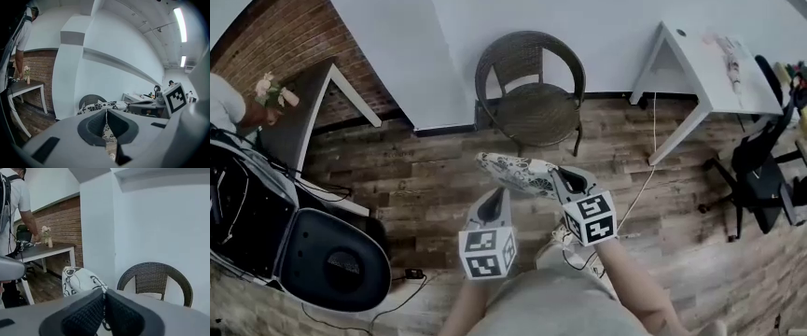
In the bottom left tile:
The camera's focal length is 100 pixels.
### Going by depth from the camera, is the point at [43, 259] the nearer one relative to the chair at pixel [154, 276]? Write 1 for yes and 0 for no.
0

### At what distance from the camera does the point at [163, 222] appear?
The depth is 77.9 cm.

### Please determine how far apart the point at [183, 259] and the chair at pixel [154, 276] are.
Close to 28.3 cm.

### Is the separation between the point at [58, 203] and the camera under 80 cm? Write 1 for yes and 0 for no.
0

